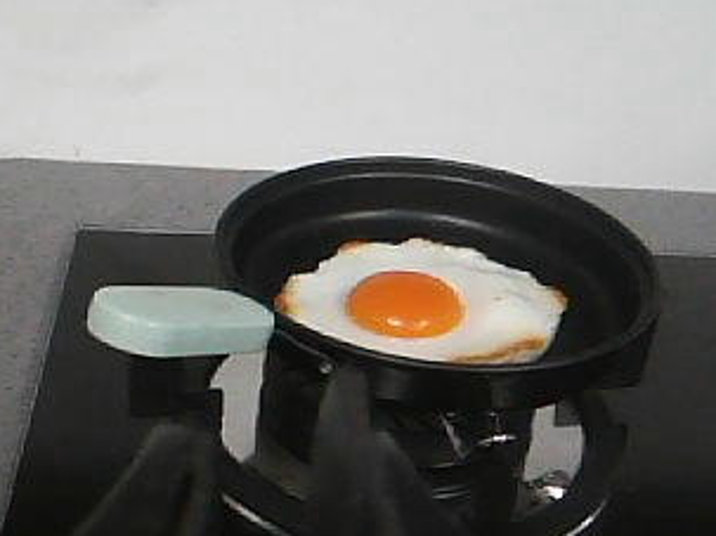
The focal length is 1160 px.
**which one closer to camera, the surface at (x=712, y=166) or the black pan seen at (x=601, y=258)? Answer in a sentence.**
The closer one is the black pan seen at (x=601, y=258).

